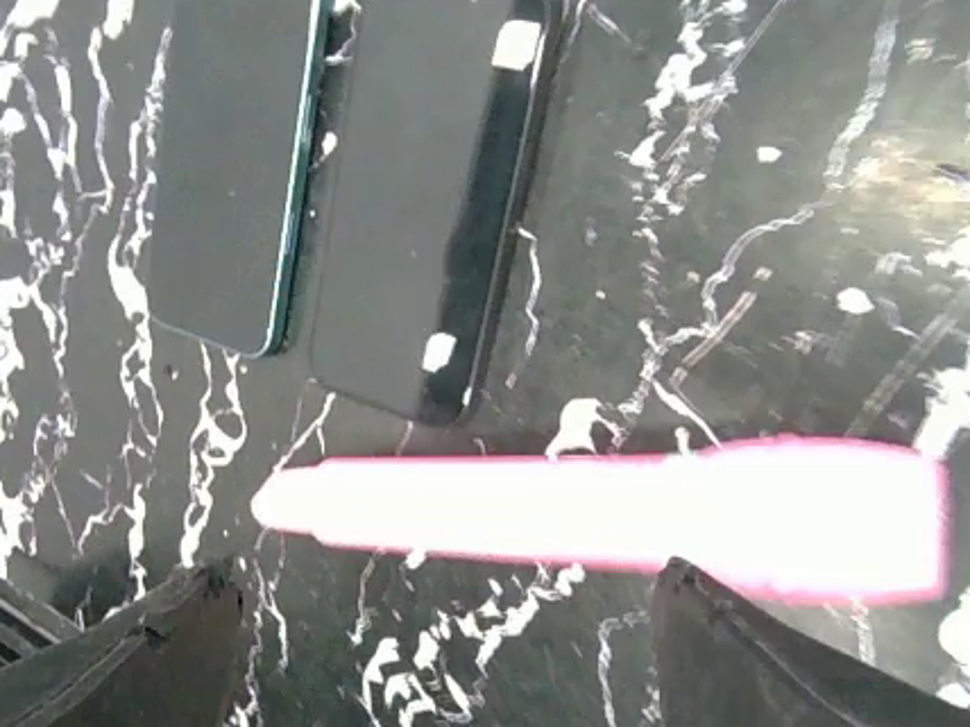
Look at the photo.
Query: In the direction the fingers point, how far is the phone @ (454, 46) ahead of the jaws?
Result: 8in
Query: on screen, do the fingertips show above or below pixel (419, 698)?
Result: above
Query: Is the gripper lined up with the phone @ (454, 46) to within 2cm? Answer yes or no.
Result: yes
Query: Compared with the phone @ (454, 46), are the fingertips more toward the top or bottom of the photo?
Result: bottom
